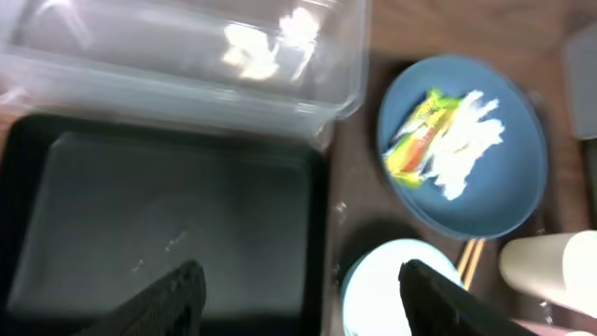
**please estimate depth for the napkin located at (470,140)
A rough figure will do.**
~34cm

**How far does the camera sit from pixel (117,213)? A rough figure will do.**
~28cm

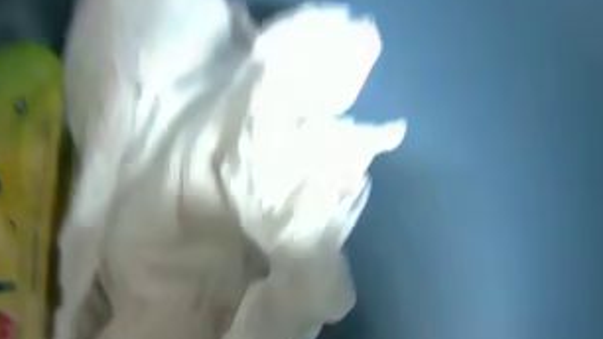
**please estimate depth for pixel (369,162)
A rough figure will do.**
~13cm

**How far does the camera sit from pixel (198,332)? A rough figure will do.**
~11cm

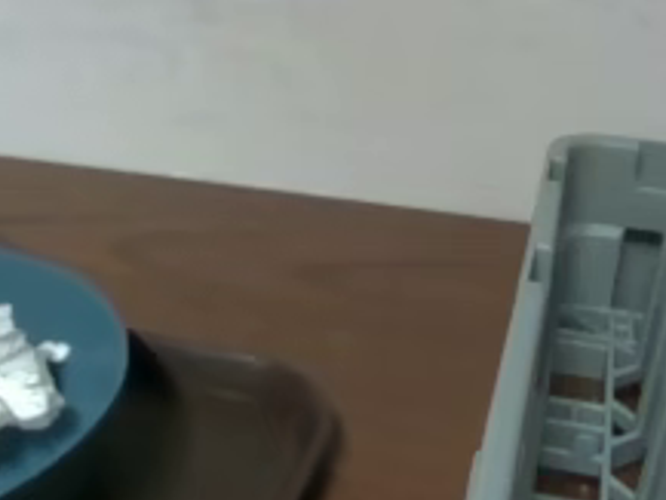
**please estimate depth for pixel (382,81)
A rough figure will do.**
~59cm

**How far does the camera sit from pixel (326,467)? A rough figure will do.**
~39cm

